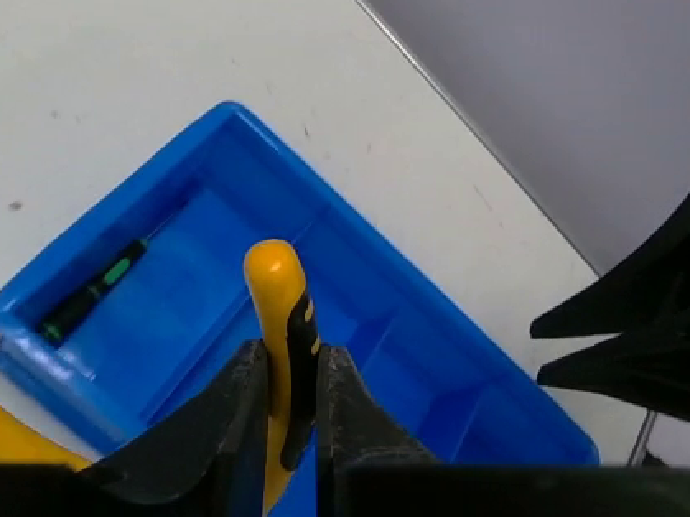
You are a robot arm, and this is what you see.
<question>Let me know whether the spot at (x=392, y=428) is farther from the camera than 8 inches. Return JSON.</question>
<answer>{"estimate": false}</answer>
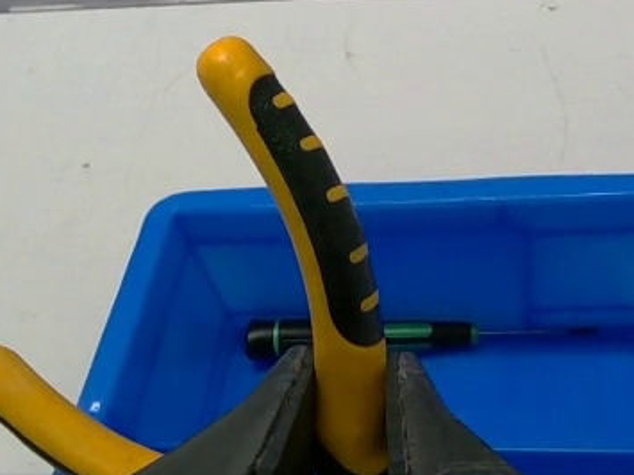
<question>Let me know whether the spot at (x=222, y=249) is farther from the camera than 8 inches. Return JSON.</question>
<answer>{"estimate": true}</answer>
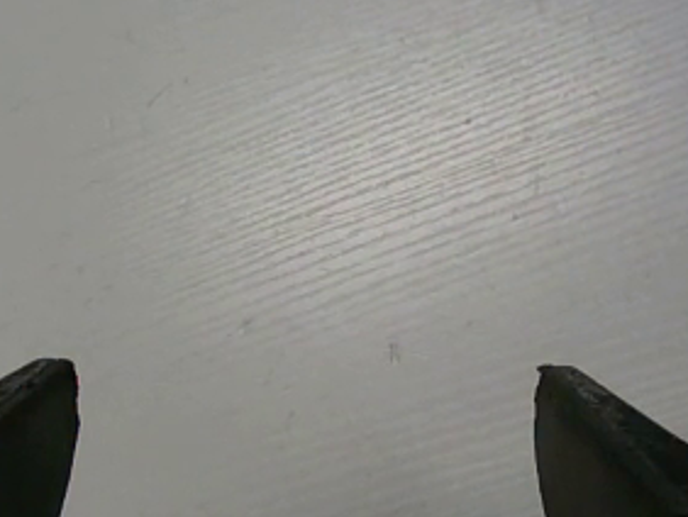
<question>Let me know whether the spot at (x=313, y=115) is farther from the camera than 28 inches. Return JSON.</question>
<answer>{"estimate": false}</answer>
